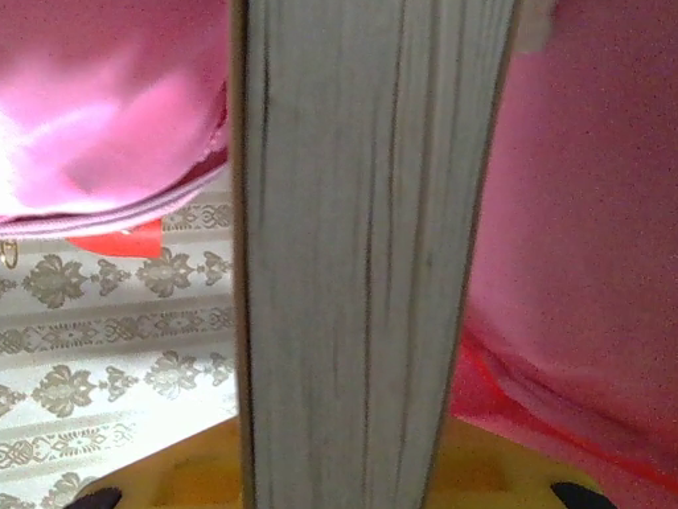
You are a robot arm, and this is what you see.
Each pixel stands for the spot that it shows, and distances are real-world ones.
(1) How far from point column 65, row 351 is point column 303, row 224?
Solution: 0.706 metres
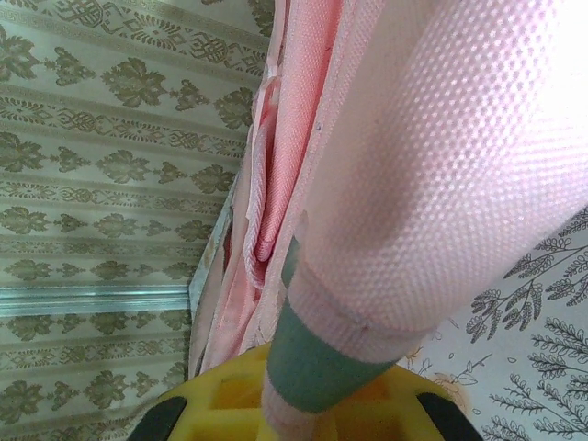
(2) How far from point column 22, row 378 is point column 144, row 209?
Solution: 0.376 metres
